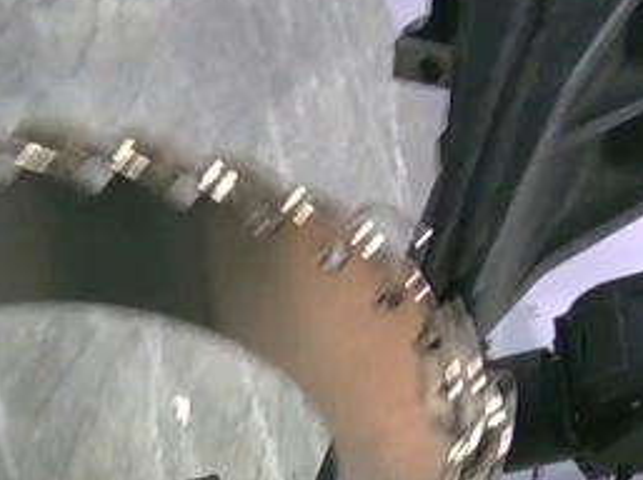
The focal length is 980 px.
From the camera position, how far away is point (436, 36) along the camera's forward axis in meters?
0.23

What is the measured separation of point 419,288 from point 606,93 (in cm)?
6.6

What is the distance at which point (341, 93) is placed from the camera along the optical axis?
549mm

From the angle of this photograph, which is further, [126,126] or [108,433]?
[126,126]

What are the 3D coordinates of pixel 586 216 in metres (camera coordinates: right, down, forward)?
(0.051, -0.004, 0.189)

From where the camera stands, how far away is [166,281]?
134mm

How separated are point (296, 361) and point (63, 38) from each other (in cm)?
21.7

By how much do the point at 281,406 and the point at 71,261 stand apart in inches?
10.22

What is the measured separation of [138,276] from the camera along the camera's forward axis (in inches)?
5.26

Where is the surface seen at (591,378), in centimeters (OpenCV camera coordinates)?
(13.0, 6.6, 46.0)

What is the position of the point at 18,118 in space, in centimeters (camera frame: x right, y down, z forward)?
(-8.6, -3.4, 29.6)

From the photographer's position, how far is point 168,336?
0.33m

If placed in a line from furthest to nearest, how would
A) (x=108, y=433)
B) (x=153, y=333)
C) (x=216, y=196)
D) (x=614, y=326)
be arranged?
1. (x=614, y=326)
2. (x=153, y=333)
3. (x=108, y=433)
4. (x=216, y=196)

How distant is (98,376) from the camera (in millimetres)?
289

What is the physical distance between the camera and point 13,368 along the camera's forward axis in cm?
26.0

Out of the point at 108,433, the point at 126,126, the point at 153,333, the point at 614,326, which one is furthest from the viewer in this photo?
the point at 614,326

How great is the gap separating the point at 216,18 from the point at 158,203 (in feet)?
1.06

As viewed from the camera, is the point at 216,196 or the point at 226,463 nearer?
the point at 216,196

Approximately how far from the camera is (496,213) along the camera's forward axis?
5.93 inches

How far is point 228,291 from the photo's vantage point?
136 mm

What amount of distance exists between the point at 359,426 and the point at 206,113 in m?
0.27

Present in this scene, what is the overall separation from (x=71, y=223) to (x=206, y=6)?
0.32m
